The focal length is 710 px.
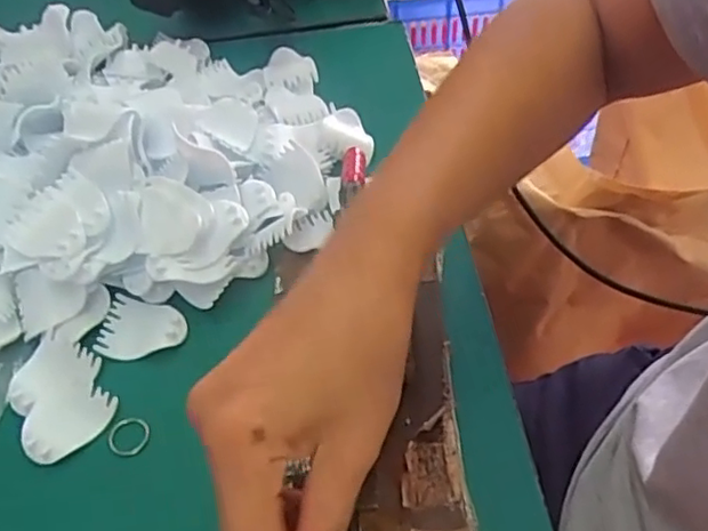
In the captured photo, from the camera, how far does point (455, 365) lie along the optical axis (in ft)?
1.24

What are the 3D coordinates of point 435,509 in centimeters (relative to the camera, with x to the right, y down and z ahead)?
(3.8, 11.5, 32.6)

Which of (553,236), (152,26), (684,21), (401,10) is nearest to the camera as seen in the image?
(684,21)

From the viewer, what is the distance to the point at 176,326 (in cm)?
40.0

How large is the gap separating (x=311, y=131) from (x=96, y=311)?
181mm

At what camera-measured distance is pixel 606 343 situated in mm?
787

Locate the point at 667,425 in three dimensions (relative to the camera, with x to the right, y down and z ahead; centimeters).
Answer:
(17.5, 8.9, 38.5)

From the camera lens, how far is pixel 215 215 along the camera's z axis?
0.41 meters

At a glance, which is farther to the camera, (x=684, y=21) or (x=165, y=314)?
(x=165, y=314)

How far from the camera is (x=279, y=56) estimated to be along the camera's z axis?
550 millimetres

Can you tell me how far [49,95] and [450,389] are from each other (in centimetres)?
33.5

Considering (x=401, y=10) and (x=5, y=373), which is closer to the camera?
(x=5, y=373)

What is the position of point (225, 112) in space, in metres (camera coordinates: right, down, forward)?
(-0.085, -0.101, 0.474)

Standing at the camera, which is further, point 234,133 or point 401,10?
point 401,10

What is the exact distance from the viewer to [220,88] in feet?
1.68

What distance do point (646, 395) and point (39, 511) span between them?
348mm

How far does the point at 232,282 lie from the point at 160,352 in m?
0.06

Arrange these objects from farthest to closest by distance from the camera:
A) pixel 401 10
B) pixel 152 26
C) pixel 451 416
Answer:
pixel 401 10
pixel 152 26
pixel 451 416

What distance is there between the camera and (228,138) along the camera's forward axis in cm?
46.4

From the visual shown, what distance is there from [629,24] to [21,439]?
0.37 m

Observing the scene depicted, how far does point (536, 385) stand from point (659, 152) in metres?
0.41

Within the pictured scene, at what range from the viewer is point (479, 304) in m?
0.39

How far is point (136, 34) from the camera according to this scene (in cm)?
56.2
